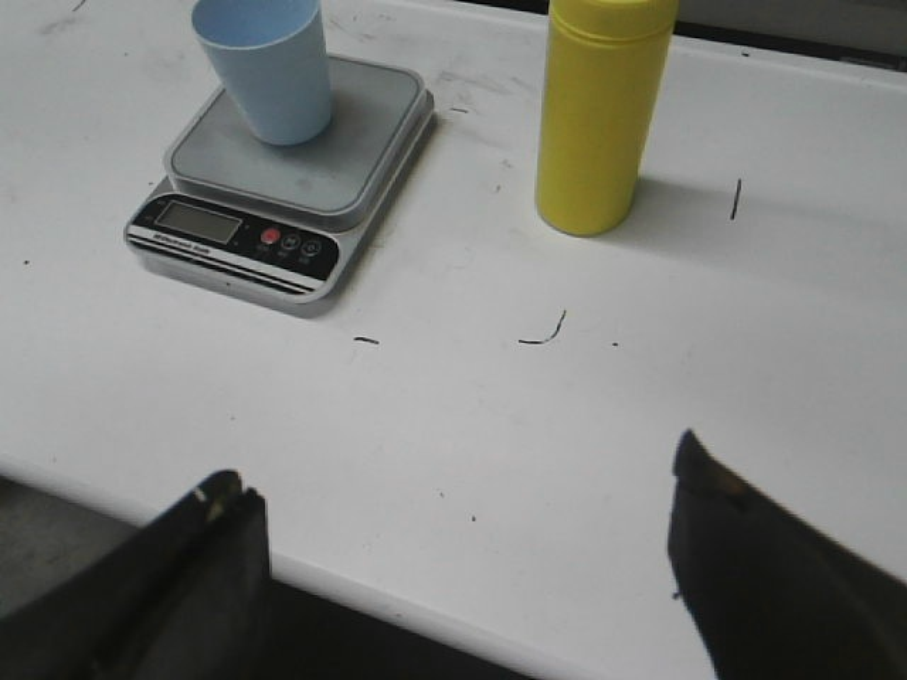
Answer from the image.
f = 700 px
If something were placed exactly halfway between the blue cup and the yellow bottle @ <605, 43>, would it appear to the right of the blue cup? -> yes
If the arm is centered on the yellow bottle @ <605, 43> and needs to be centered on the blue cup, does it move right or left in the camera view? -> left
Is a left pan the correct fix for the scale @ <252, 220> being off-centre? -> yes
